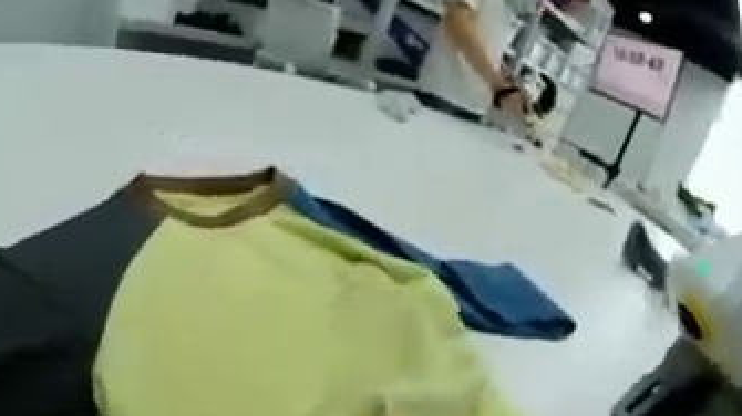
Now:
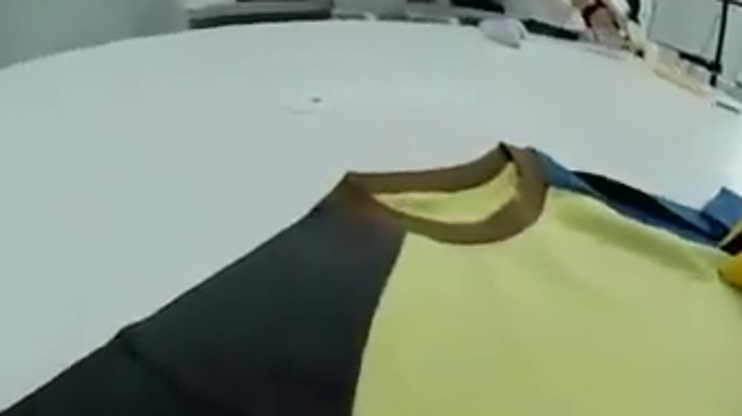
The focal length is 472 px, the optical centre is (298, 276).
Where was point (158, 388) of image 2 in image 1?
[3, 289]
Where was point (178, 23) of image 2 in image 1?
[108, 35]
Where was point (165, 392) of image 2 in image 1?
[6, 291]
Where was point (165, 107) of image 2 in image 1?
[65, 115]
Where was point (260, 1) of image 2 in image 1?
[193, 27]
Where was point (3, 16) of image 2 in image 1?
out of view
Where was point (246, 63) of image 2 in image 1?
[145, 90]
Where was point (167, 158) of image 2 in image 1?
[53, 155]
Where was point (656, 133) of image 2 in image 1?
[486, 210]
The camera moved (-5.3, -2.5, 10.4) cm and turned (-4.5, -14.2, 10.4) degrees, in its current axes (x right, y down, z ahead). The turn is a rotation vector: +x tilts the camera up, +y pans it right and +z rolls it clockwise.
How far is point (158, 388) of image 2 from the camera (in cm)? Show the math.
In image 1: (3, 289)
Lens distortion: too large to triangulate
Estimated depth: about 15.1 cm
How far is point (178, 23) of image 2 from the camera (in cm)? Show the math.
In image 1: (108, 35)
Lens distortion: too large to triangulate
Estimated depth: about 93.5 cm
